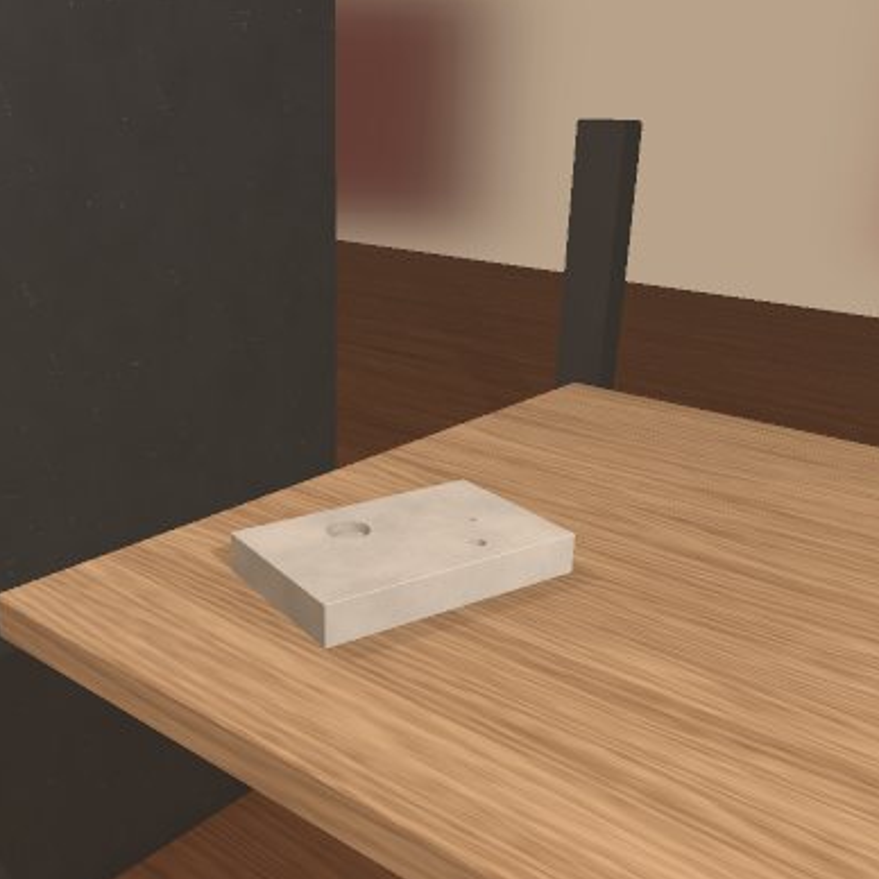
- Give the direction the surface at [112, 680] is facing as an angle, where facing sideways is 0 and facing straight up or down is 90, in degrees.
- Around 0 deg.
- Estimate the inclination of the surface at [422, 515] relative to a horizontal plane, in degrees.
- Around 0 deg.
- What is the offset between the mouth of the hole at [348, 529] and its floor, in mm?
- Around 7mm.
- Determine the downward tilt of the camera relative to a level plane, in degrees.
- Around 18 deg.
